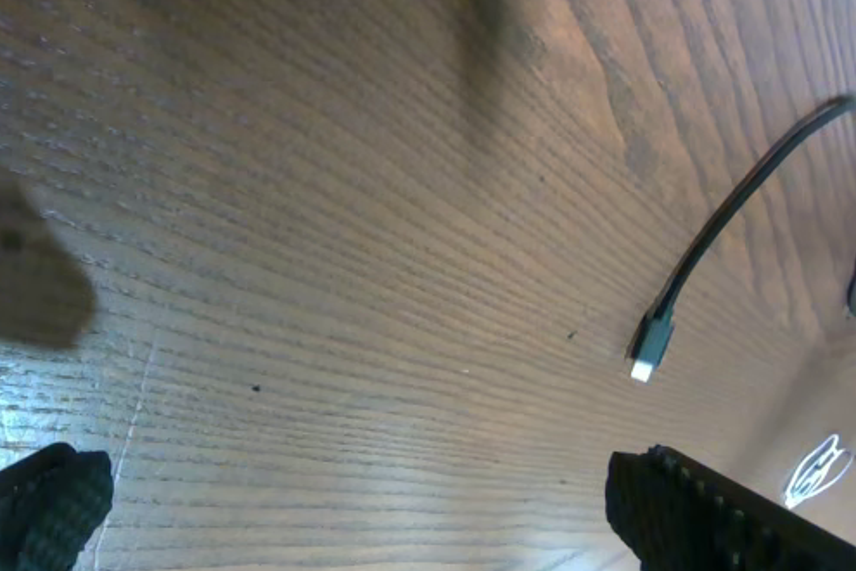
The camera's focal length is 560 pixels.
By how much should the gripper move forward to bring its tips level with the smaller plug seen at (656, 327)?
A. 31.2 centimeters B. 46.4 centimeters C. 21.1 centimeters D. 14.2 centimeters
D.
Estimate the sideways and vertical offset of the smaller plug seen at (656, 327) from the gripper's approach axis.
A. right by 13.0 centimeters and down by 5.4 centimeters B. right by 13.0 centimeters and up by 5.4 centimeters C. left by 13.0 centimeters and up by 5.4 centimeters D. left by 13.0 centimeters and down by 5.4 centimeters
A.
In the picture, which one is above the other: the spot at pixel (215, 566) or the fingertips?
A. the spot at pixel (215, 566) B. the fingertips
B.
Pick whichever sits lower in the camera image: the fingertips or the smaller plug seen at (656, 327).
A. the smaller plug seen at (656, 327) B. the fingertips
B.
